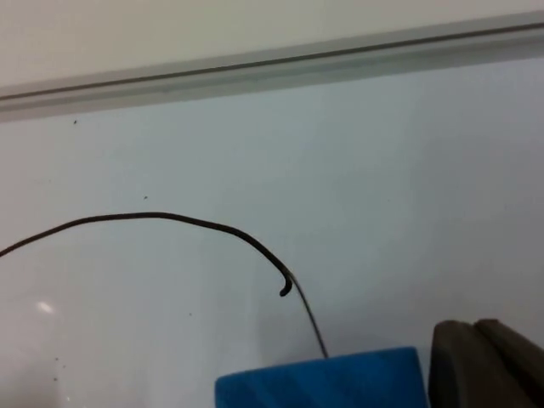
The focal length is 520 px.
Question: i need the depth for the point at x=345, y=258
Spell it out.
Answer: Nineteen centimetres.

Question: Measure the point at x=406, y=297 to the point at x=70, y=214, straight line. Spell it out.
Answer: Fourteen centimetres.

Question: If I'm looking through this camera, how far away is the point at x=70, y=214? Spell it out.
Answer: Twenty-two centimetres.

